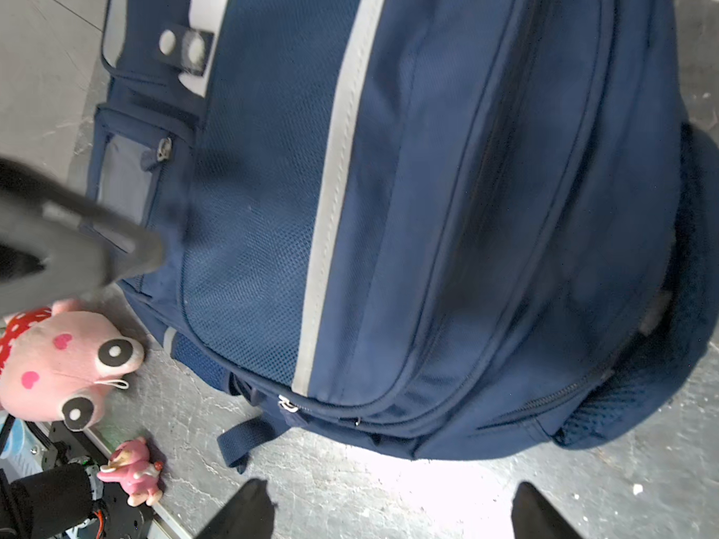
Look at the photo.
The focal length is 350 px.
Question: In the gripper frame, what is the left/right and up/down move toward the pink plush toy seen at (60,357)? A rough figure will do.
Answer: left 0.31 m / down 0.11 m

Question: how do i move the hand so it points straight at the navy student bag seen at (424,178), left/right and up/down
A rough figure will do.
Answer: right 0.01 m / up 0.06 m

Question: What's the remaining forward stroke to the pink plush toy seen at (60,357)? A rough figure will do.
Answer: ~0.22 m

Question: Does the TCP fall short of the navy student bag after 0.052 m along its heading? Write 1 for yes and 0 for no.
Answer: 1

